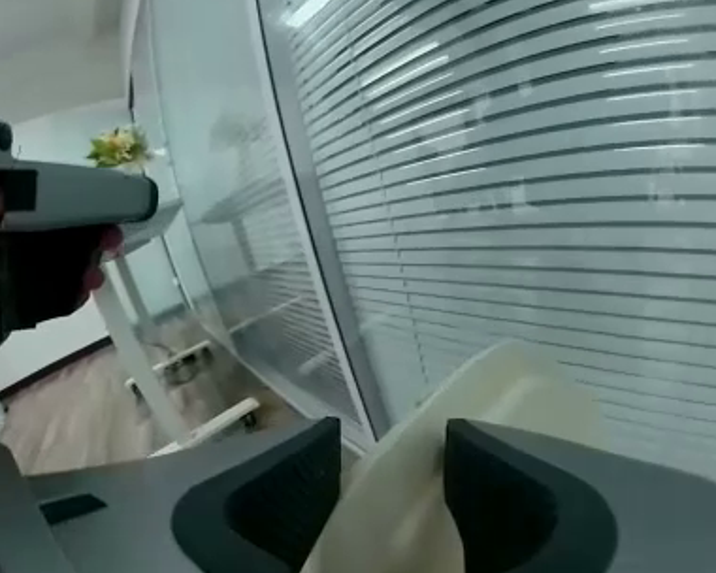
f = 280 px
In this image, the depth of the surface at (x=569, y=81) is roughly 14.5 centimeters.
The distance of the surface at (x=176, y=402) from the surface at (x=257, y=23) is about 136.3 centimeters.
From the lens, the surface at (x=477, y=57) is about 18.6 centimeters away.
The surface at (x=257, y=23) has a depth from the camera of 34.1 centimeters.
